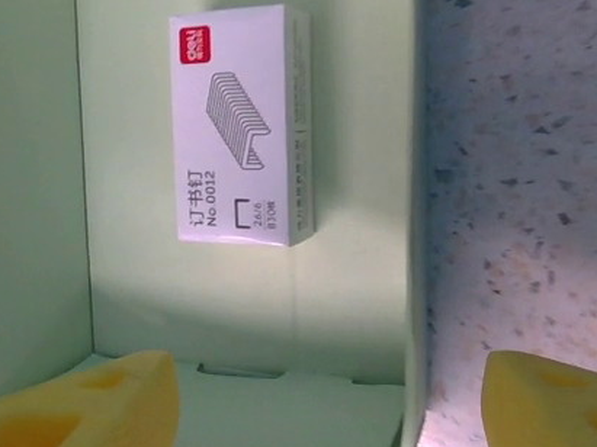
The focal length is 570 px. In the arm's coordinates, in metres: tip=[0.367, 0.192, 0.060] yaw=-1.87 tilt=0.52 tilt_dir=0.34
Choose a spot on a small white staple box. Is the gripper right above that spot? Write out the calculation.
Small white staple box: at (238, 124)
Where the gripper would land: (392, 300)
Offset right in the image ≈ -0.031 m
Offset up in the image ≈ 0.044 m
Image right, in the arm's axes = (cos(yaw), sin(yaw)) = (cos(-1.87), sin(-1.87)) = (-0.295, -0.956)
Image up, in the arm's axes = (-sin(yaw), cos(yaw)) = (0.956, -0.295)
Move = offset right * image right + offset up * image up = -0.031 * (-0.295, -0.956) + 0.044 * (0.956, -0.295) = (0.051, 0.017) m
Target = tip + move = (0.367, 0.192) + (0.051, 0.017) = (0.418, 0.209) m
Length of the move = sqrt(0.051^2 + 0.017^2) = 0.054 m
Lined up (within 0.02 m)? 0.054 >= 0.02, so no
